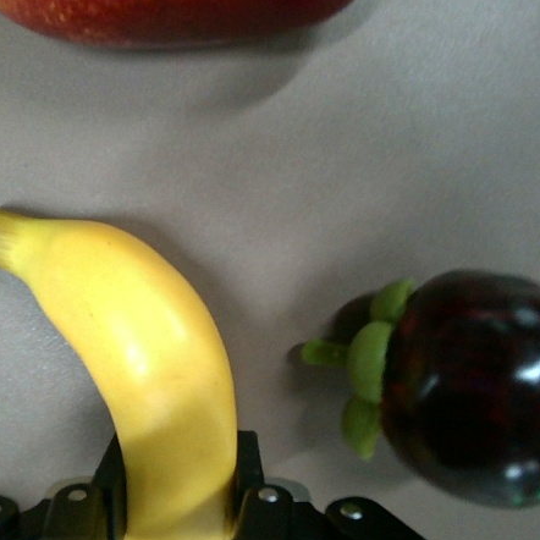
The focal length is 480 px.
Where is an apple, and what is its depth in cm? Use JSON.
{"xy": [127, 22], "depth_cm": 11.8}
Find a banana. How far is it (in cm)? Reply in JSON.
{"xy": [132, 318], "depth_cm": 12.9}
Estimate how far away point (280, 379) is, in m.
0.164
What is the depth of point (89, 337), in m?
0.131
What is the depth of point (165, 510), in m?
0.131
